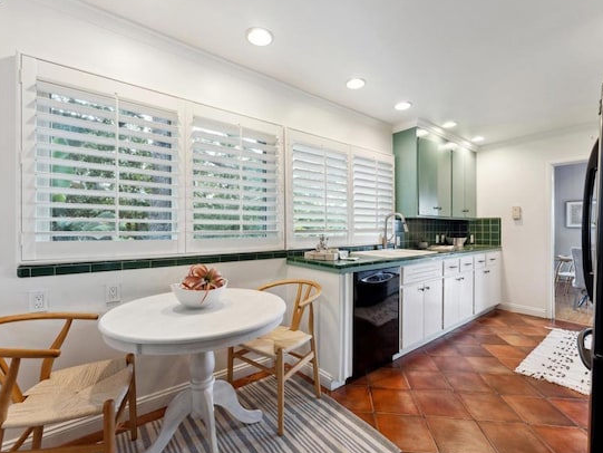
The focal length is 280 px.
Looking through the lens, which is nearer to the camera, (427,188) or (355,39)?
(355,39)

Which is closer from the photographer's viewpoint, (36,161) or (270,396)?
(36,161)

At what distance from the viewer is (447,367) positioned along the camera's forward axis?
7.99 ft

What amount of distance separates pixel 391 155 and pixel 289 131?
154cm

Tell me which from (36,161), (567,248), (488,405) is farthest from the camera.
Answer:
(567,248)

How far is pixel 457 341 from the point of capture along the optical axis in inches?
117

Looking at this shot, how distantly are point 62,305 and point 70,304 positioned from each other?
34mm

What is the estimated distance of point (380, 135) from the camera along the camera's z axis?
136 inches

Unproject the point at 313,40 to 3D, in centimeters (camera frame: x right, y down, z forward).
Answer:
(9, -129, 198)

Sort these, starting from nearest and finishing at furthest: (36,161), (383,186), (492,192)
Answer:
(36,161) < (383,186) < (492,192)

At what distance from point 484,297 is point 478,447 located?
263 centimetres

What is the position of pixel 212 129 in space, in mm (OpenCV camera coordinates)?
(-676, -737, 2189)

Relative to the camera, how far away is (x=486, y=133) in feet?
12.4

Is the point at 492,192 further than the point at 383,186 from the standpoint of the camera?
Yes

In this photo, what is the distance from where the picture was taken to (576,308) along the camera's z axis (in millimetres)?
4069

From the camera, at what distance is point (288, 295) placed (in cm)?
254

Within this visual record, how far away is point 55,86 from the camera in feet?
5.36

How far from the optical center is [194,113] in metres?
2.09

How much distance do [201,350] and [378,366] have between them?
180 centimetres

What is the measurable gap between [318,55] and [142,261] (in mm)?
1943

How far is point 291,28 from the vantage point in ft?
6.12

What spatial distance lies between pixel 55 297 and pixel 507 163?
17.2 ft

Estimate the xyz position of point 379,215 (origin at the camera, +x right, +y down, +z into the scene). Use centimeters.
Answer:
(94, -13, 335)
